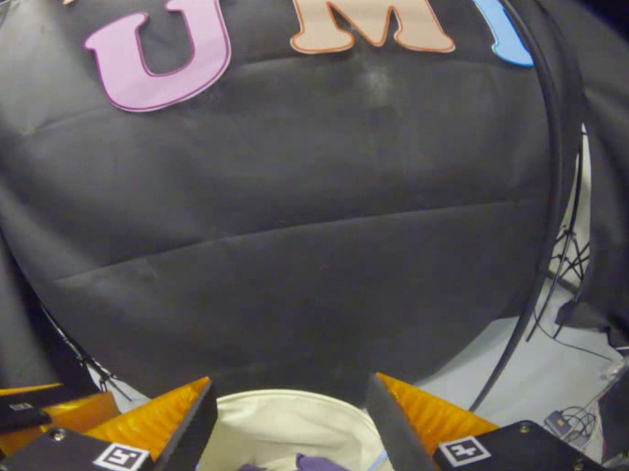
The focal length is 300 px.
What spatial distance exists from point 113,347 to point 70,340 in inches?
4.76

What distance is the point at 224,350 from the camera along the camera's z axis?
0.548 m

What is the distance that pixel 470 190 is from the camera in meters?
0.543

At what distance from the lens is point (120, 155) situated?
17.19 inches

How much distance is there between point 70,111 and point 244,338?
656mm

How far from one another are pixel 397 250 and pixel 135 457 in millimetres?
547

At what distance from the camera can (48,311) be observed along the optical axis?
1.458 feet

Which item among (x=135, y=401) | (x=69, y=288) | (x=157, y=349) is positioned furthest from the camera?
(x=135, y=401)

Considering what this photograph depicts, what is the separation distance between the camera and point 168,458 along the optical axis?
56 mm

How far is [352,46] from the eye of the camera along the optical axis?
1.399ft

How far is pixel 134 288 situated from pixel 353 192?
468mm

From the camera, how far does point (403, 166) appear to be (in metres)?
0.516

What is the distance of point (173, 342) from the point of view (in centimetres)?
52.6

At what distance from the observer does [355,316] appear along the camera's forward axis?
1.889 feet

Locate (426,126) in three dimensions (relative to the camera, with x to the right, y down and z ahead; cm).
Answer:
(21.5, -23.9, 49.8)

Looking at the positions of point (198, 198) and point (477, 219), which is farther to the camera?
point (477, 219)

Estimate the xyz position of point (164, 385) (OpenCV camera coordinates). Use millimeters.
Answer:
(-361, 410, 556)

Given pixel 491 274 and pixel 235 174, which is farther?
pixel 491 274

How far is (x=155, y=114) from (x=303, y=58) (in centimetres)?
28.6

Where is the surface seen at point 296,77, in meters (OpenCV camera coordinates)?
(-0.024, -0.317, 0.445)

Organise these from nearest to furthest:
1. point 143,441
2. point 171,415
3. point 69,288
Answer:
point 143,441 < point 171,415 < point 69,288

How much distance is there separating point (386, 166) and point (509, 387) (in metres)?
1.046

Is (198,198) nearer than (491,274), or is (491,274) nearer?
(198,198)
